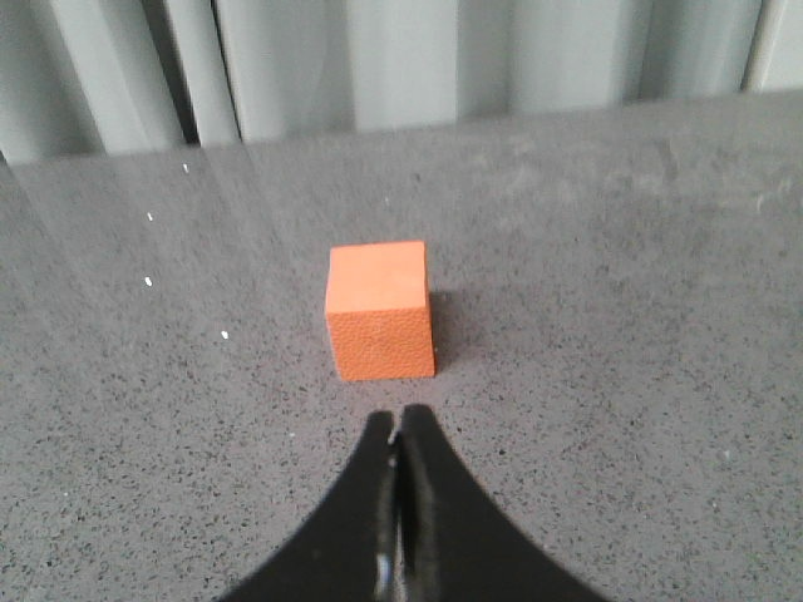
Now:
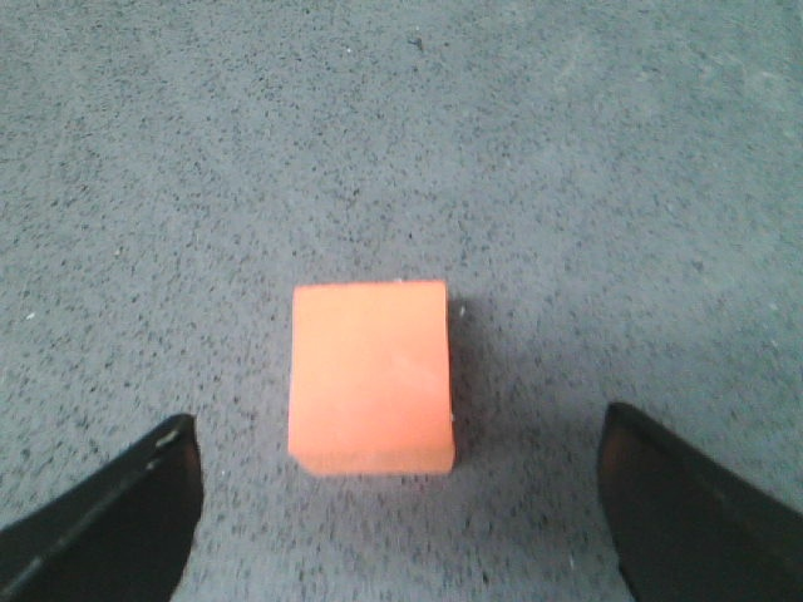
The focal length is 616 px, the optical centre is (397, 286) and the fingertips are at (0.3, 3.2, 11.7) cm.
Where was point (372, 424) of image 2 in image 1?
[376, 298]
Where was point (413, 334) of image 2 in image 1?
[404, 261]
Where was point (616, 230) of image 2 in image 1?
[548, 254]
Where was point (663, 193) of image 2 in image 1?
[580, 236]
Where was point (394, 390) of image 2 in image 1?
[390, 284]
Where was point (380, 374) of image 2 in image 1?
[382, 278]
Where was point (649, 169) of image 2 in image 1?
[570, 225]
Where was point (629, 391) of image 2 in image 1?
[559, 330]
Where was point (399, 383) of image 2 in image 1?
[394, 282]
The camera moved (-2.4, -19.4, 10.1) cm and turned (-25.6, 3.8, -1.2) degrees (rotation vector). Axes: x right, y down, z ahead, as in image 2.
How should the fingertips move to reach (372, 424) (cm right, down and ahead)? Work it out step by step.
Same point in image 1: (376, 298)
Lens distortion: small
Without the rotation = (376, 298) rotated by (25.6, -3.8, 1.2) degrees = (333, 4)
Shift in y = 4 - 424 = -420 px
Pixels from centre = 4 - 286 = -282 px
Depth = (focal length * move down - pixels from centre * move ahead) / shift = (616 * (-19.4) - (-282) * 10.1) / (-420) = (-11950.4 - (-2848.2)) / (-420) = -9102.2 / (-420) = 21.7 cm
Right of the camera = (x - centre x) * depth / focal length = (372 - 397) * 21.7 / 616 = -0.9 cm
Down from the camera = (y - centre y) * depth / focal length = (424 - 286) * 21.7 / 616 = 4.9 cm
From the fingertips = (right, down, depth) - fingertips = (-0.9, 4.9, 21.7) - (0.3, 3.2, 11.7) = (-1.2, 1.7, 10.0) cm
Between the fingers? no
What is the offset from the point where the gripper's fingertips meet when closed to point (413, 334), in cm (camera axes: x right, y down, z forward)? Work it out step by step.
Same point in image 1: (404, 261)
Lens distortion: small
Without the rotation = (404, 261) rotated by (25.6, -3.8, 1.2) degrees = (364, -41)
Shift in y = -41 - 334 = -375 px
Pixels from centre = -41 - 286 = -327 px
Depth = (focal length * move down - pixels from centre * move ahead) / shift = (616 * (-19.4) - (-327) * 10.1) / (-375) = (-11950.4 - (-3302.7)) / (-375) = -8647.7 / (-375) = 23.1 cm
Right of the camera = (x - centre x) * depth / focal length = (413 - 397) * 23.1 / 616 = 0.6 cm
Down from the camera = (y - centre y) * depth / focal length = (334 - 286) * 23.1 / 616 = 1.8 cm
From the fingertips = (right, down, depth) - fingertips = (0.6, 1.8, 23.1) - (0.3, 3.2, 11.7) = (0.3, -1.4, 11.4) cm
Between the fingers? no
